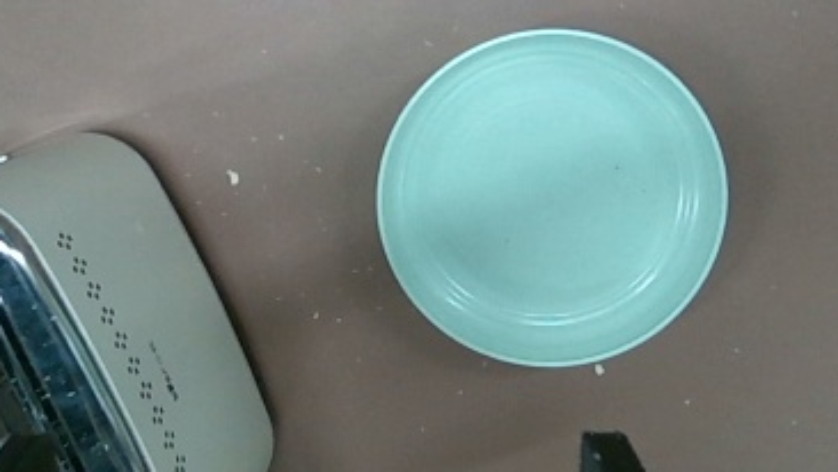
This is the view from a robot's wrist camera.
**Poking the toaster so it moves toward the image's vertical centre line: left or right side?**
Left

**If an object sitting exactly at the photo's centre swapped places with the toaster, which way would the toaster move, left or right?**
Right

